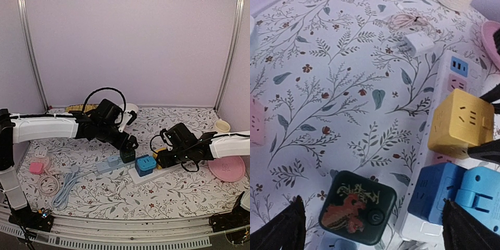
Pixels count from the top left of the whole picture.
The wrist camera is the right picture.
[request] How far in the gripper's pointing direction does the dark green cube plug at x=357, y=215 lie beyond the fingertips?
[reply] 2.4 cm
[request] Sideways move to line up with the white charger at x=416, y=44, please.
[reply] 7.2 cm to the right
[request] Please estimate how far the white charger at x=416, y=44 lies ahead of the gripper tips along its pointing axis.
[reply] 24.2 cm
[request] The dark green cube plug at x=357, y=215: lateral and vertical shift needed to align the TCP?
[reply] 1.4 cm to the left and 3.8 cm down
